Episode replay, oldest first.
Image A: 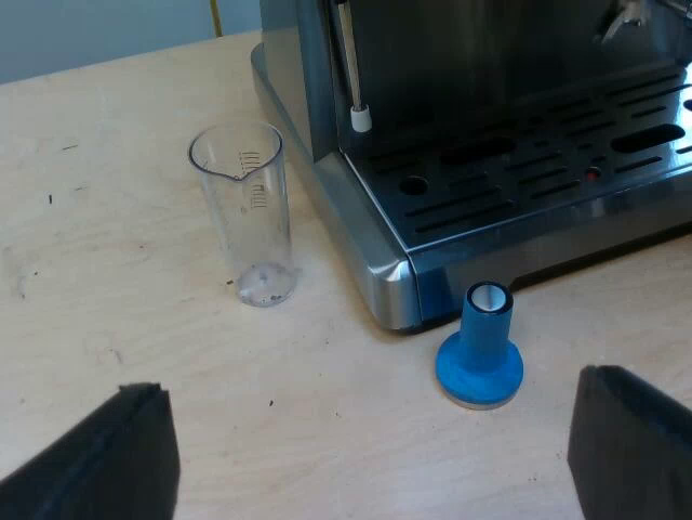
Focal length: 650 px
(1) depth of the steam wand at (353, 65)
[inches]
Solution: About 15.7 inches.
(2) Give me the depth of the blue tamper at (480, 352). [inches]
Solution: About 13.9 inches.
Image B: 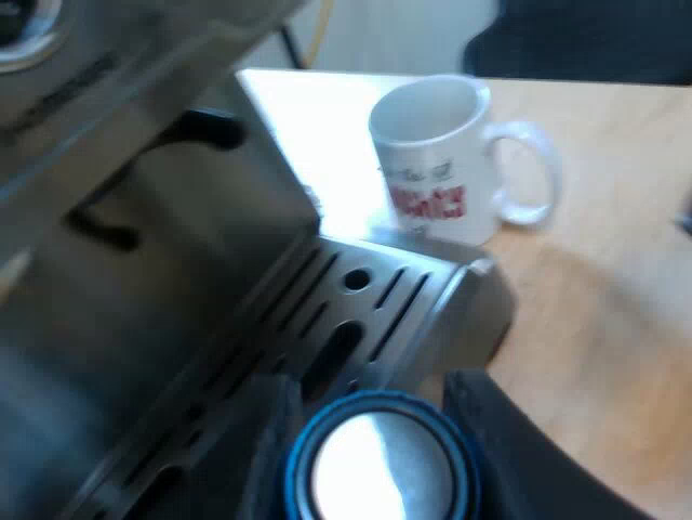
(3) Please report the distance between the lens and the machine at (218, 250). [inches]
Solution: About 14.5 inches.
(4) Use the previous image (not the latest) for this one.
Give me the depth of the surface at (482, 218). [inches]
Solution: About 15.7 inches.
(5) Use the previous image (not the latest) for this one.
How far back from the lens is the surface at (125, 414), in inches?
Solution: About 4.0 inches.
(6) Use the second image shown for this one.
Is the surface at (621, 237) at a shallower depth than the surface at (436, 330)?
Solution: No.
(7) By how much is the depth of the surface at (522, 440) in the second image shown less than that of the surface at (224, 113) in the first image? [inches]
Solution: 19.9 inches.
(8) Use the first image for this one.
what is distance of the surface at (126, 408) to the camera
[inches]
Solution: About 4.0 inches.
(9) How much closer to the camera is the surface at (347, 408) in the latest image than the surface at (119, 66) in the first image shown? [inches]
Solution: 22.4 inches.
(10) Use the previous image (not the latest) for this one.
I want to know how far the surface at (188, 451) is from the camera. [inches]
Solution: About 14.3 inches.
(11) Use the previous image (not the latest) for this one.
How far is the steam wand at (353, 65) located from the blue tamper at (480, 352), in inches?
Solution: About 7.4 inches.
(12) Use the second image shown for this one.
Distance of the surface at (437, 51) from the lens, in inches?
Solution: About 55.4 inches.
